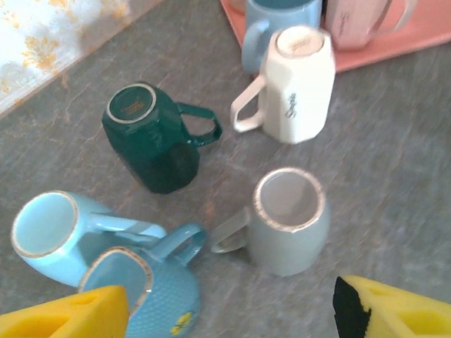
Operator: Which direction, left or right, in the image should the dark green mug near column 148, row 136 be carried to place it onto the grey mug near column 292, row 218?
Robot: Right.
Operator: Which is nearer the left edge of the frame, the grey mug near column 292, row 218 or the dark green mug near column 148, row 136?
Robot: The dark green mug.
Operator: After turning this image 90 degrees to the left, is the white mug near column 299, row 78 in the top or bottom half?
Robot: Top.
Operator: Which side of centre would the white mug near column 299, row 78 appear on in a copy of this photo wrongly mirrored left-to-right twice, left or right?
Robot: Right.
